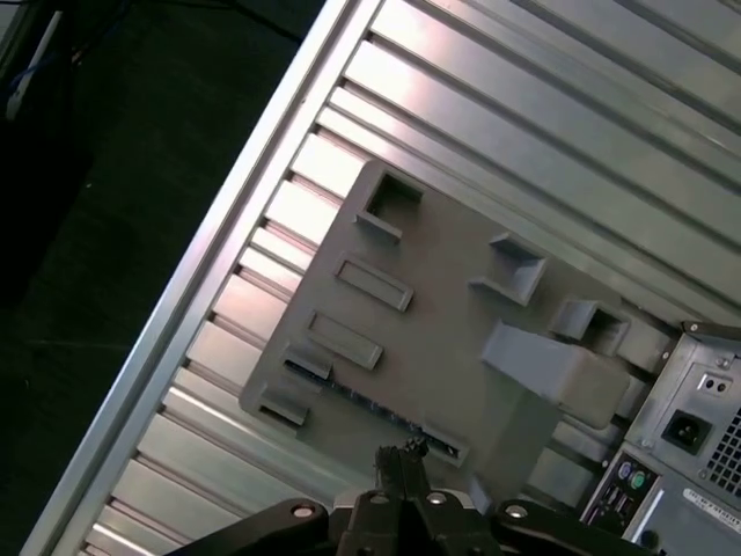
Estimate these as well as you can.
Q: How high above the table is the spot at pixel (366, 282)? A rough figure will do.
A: 15 millimetres
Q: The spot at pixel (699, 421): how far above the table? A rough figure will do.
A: 46 millimetres
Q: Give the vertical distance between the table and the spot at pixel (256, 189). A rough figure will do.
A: 0 millimetres
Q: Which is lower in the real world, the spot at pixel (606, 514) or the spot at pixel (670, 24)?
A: the spot at pixel (670, 24)
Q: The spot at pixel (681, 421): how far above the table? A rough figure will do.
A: 33 millimetres
